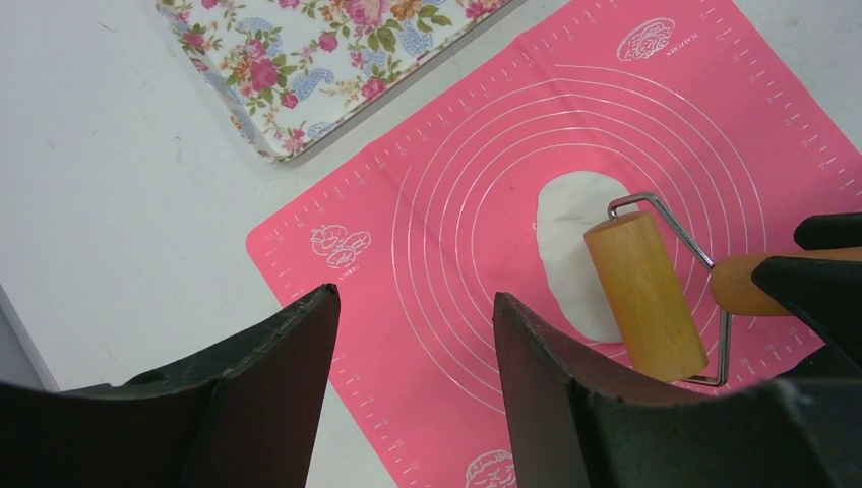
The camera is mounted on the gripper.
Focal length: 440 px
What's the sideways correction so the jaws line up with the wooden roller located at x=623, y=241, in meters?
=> Looks like 0.112 m right.
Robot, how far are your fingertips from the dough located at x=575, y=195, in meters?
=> 0.210 m.
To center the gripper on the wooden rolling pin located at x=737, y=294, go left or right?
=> I'd say right.
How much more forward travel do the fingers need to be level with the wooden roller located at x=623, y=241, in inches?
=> That'd be 3.0 in.
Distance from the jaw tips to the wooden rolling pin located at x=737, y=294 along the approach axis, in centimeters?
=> That'd be 2.4 cm.
